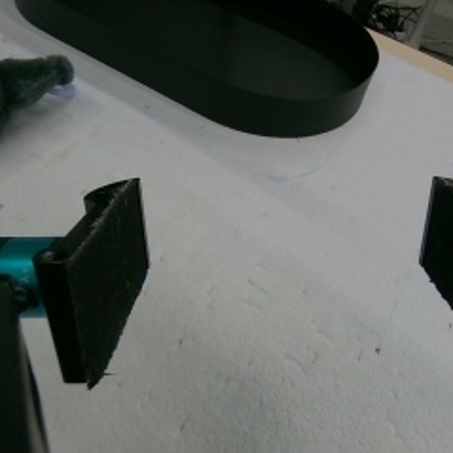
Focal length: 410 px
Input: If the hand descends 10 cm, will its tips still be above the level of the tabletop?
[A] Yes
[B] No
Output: [B] No
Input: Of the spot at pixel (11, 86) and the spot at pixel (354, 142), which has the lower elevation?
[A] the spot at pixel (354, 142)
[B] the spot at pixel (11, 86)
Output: [A] the spot at pixel (354, 142)
